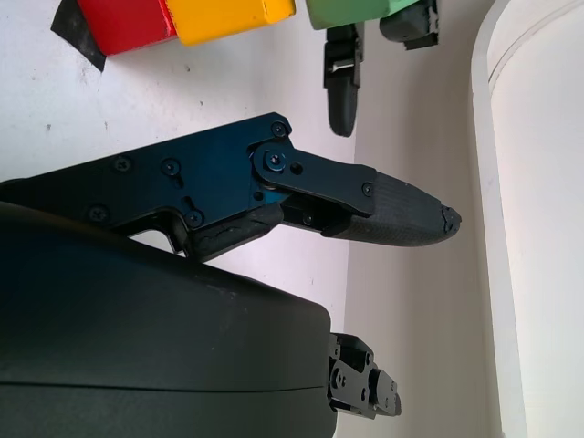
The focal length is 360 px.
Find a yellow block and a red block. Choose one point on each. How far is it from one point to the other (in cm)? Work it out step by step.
Yellow block: pixel (202, 20), depth: about 17.2 cm
Red block: pixel (122, 25), depth: about 17.9 cm
Gap in the image plane: about 4.2 cm
Depth gap = 17.9 - 17.2 = 0.7 cm
Distance = sqrt(gap in the image plane^2 + depth gap^2) = sqrt(4.2^2 + 0.7^2) = 4.3 cm
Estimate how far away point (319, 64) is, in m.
0.582
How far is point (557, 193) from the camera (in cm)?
76.7
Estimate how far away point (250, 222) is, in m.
0.088
